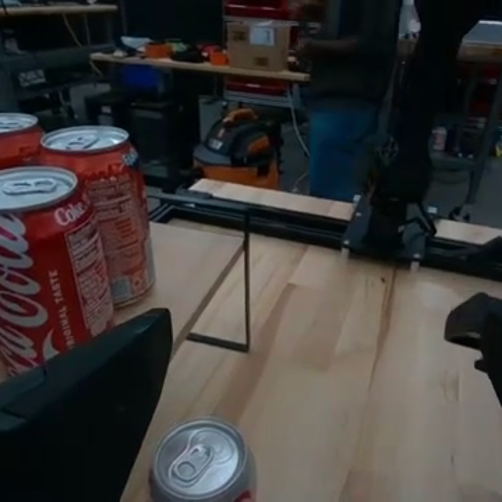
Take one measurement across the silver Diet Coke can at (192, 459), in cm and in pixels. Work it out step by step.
Real span ≈ 5.8 cm
Endpoints: (154, 459), (253, 459)
Span in the image = 253 - 154 = 99 px
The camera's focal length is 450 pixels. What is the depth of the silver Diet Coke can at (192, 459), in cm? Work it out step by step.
Depth = focal length * real span / span in the image = 450 * 5.8 / 99 = 26.4 cm
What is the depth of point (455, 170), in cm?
321.0
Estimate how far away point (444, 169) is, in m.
3.143
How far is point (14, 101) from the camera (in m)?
3.373
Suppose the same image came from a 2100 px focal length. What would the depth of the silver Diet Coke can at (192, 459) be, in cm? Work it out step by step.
Depth = focal length * real span / span in the image = 2100 * 5.8 / 99 = 123.0 cm
